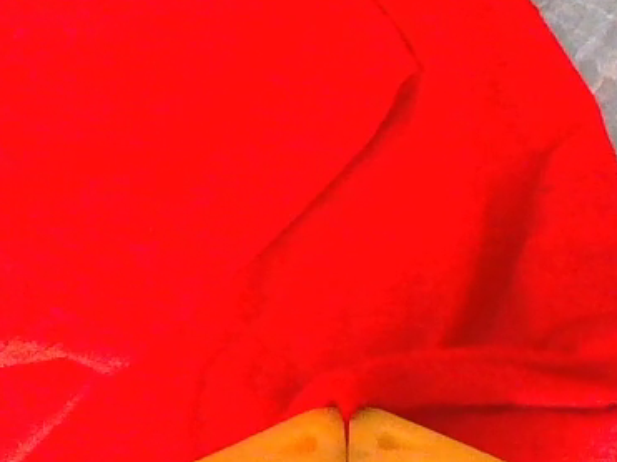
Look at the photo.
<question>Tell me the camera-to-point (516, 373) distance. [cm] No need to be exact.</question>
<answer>approximately 13cm</answer>
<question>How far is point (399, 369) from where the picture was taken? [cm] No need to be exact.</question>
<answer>approximately 14cm</answer>
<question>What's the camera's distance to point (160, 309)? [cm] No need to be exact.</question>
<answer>approximately 16cm</answer>
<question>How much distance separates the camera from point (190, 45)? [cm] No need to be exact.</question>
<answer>approximately 15cm</answer>
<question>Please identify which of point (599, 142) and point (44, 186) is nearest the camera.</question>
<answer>point (599, 142)</answer>
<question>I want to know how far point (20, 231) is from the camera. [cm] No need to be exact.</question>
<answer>approximately 16cm</answer>
